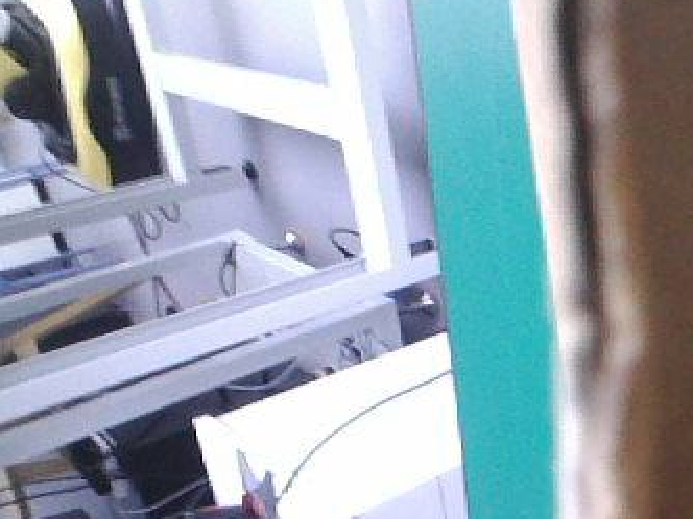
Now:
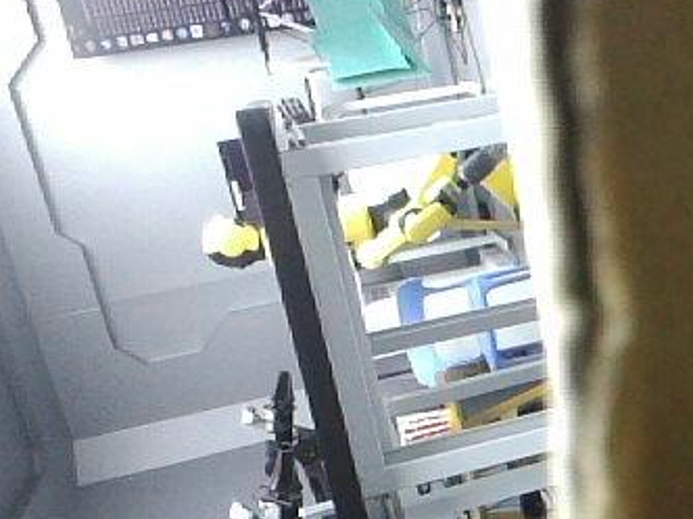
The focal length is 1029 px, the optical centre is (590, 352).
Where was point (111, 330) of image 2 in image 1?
out of view
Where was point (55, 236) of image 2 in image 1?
out of view
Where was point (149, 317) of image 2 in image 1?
out of view
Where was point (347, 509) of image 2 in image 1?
out of view
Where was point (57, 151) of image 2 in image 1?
out of view
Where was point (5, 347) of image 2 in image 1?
out of view
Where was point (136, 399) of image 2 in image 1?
out of view
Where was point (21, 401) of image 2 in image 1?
out of view
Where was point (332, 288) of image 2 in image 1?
out of view
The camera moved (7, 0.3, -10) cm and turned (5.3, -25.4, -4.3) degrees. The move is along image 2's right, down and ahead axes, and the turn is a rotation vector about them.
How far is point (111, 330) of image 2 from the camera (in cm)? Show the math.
In image 1: out of view, so can't triangulate
Depth by eye ≈ 435.4 cm
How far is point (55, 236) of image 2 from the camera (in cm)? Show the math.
In image 1: out of view, so can't triangulate
Depth by eye ≈ 420.3 cm
